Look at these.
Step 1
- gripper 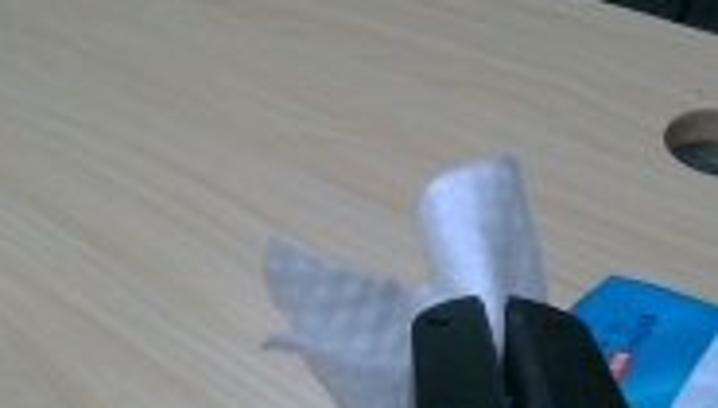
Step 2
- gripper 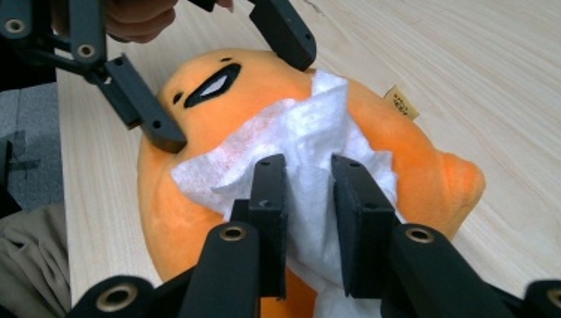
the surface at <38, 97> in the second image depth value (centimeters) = 139.9
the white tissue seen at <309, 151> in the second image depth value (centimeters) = 9.2
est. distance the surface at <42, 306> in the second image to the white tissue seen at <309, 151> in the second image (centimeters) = 28.3
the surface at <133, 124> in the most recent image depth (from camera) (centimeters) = 12.1
